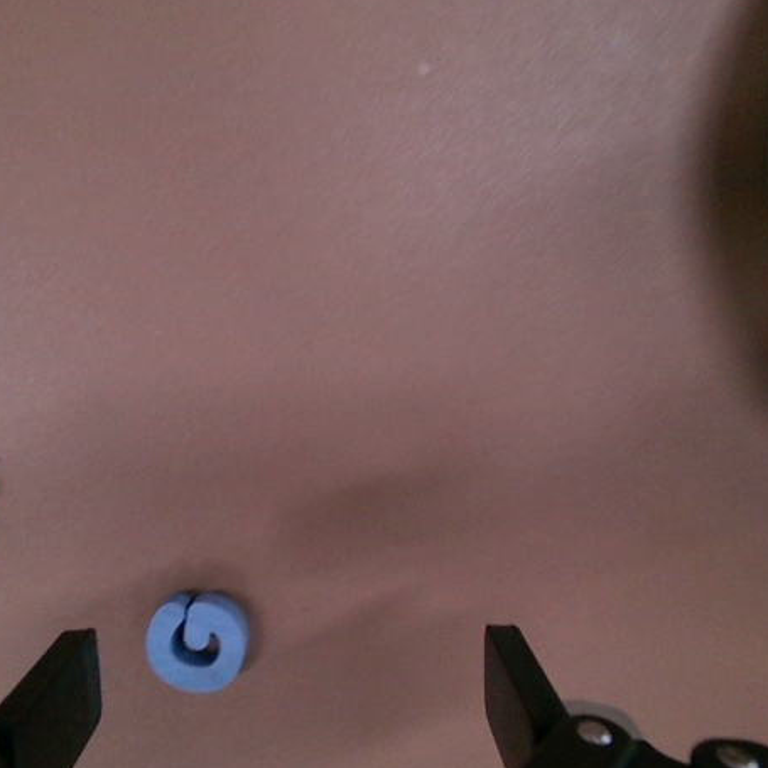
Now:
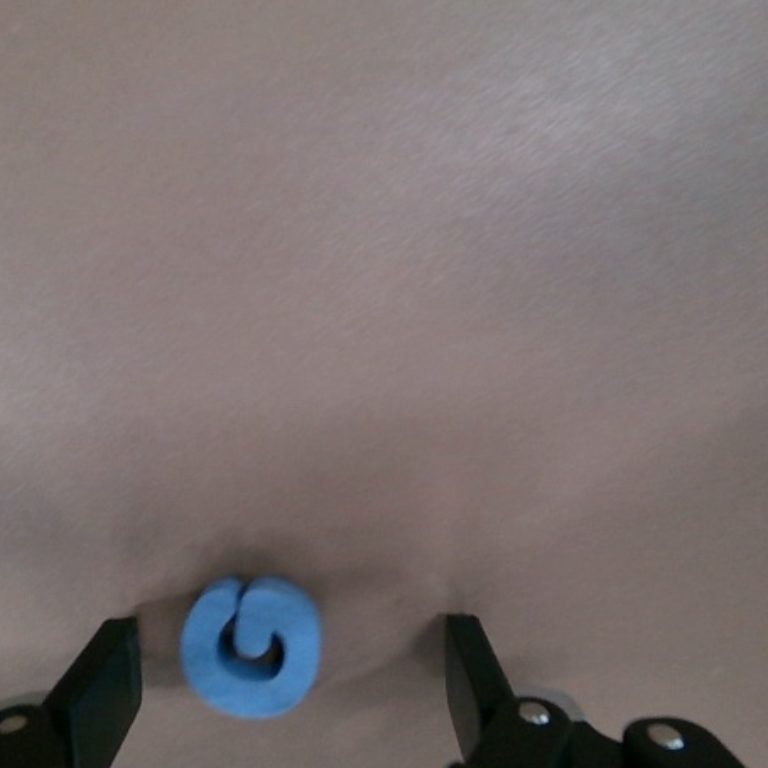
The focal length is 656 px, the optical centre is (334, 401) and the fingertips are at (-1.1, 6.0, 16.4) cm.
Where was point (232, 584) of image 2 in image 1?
[183, 598]
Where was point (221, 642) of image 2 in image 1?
[174, 639]
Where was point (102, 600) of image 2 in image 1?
[90, 608]
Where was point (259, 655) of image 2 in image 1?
[202, 648]
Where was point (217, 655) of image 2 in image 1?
[171, 648]
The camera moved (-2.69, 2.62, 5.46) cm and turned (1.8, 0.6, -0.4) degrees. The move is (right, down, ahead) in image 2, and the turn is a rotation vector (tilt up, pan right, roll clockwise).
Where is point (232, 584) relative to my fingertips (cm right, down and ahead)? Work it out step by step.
Same point in image 1: (183, 598)
Lens distortion: small
With the camera's turn undone = (183, 598) rotated by (-1.8, -0.6, 0.4) degrees = (173, 620)
Parallax in x = 173 - 232 = -59 px
Pixels from centre = 173 - 334 = -161 px
Depth = (focal length * move right - pixels from centre * move ahead) / parallax = (656 * (-2.69) - (-161) * 5.46) / (-59) = (-1764.64 - (-879.06)) / (-59) = -885.58 / (-59) = 15.0 cm
Right of the camera = (x - centre x) * depth / focal length = (232 - 334) * 15.0 / 656 = -2.3 cm
Down from the camera = (y - centre y) * depth / focal length = (584 - 401) * 15.0 / 656 = 4.2 cm
Offset = (right, down, depth) - fingertips = (-2.3, 4.2, 15.0) - (-1.1, 6.0, 16.4) = (-1.2, -1.8, -1.4) cm
Would the fingertips close on that exact spot? no
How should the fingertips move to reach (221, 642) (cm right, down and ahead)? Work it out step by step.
Same point in image 1: (174, 639)
Lens distortion: small
With the camera's turn undone = (174, 639) rotated by (-1.8, -0.6, 0.4) degrees = (163, 662)
Parallax in x = 163 - 221 = -58 px
Pixels from centre = 163 - 334 = -171 px
Depth = (focal length * move right - pixels from centre * move ahead) / parallax = (656 * (-2.69) - (-171) * 5.46) / (-58) = (-1764.64 - (-933.66)) / (-58) = -830.98 / (-58) = 14.3 cm
Right of the camera = (x - centre x) * depth / focal length = (221 - 334) * 14.3 / 656 = -2.5 cm
Down from the camera = (y - centre y) * depth / focal length = (642 - 401) * 14.3 / 656 = 5.3 cm
Offset = (right, down, depth) - fingertips = (-2.5, 5.3, 14.3) - (-1.1, 6.0, 16.4) = (-1.4, -0.7, -2.1) cm
Would the fingertips close on that exact spot? yes
